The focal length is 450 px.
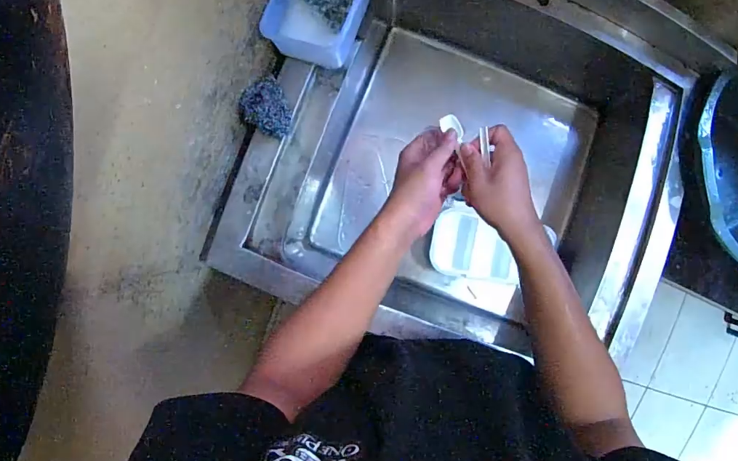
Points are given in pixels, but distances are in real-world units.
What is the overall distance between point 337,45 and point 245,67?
13.0cm

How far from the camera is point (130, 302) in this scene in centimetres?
48.9

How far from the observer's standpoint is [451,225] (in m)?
0.82

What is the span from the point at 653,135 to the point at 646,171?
2.60 inches

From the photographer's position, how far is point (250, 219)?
633 millimetres

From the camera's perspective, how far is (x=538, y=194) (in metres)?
0.85

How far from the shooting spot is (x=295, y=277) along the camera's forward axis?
2.018 ft

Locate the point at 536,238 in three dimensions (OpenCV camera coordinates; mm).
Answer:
(169, 9, 429)

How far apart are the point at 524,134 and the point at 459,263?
289 millimetres

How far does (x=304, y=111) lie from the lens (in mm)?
636

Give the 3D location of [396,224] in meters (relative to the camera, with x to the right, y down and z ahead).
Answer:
(0.029, -0.006, 0.471)

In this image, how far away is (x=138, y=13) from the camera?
0.31m

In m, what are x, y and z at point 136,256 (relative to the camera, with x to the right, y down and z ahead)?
(-0.270, 0.033, 0.472)

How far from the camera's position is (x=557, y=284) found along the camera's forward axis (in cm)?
41.7

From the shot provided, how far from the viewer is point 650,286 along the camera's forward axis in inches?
24.01
